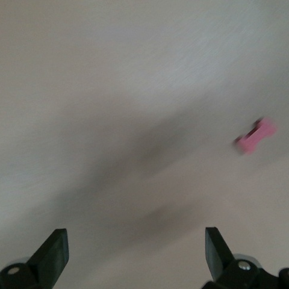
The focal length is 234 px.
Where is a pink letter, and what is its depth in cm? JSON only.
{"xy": [254, 135], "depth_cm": 20.9}
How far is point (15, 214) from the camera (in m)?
0.230
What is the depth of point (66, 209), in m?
0.229
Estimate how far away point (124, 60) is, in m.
0.202
